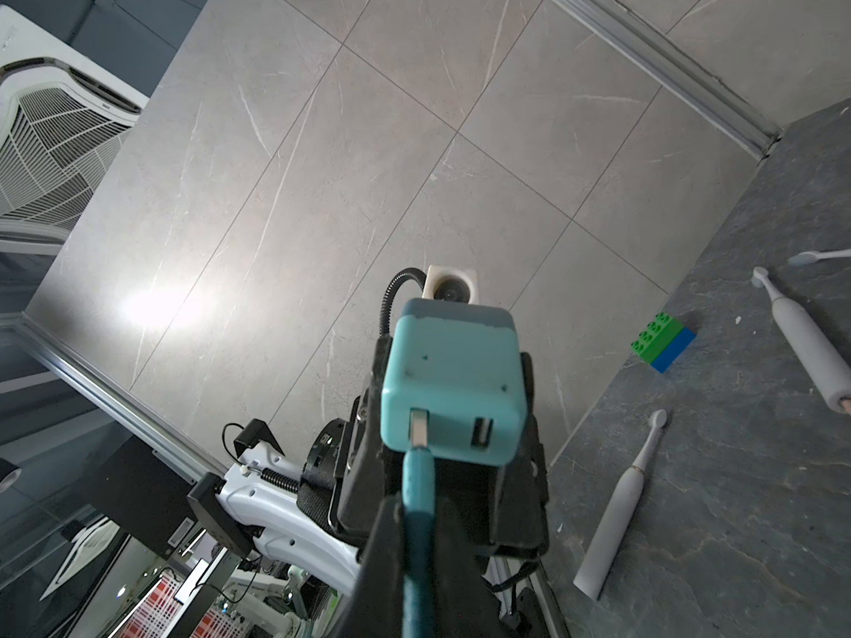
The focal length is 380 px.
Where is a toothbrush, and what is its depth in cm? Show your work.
Pixel: (606, 542)
Endpoints: (584, 592), (661, 409)
Size in the image = sqrt((661 - 584)**2 + (592 - 409)**2) = 199 px
Actual size ~ 20.8 cm
Depth = focal length * actual size / size in the image = 380 * 20.8 / 199 = 39.7 cm
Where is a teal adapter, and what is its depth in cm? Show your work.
Pixel: (454, 356)
Endpoints: (446, 458), (468, 304)
Size in the image = sqrt((468 - 446)**2 + (458 - 304)**2) = 156 px
Actual size ~ 4.6 cm
Depth = focal length * actual size / size in the image = 380 * 4.6 / 156 = 11.2 cm
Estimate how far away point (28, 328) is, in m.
0.702
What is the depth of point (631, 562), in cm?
38.5
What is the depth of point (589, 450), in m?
0.549
